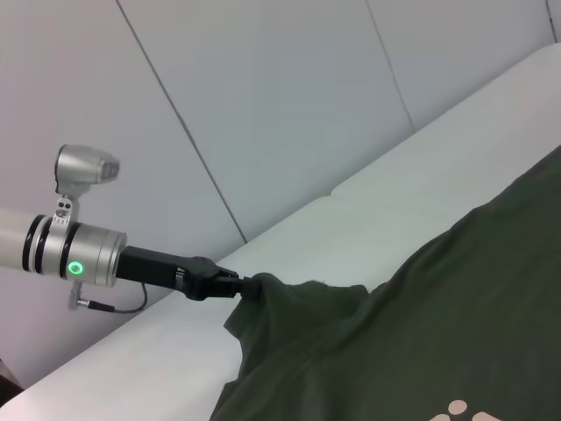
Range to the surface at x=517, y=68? 101.0 cm
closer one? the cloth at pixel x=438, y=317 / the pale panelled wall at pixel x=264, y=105 The cloth
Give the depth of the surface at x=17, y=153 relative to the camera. 70.2 cm
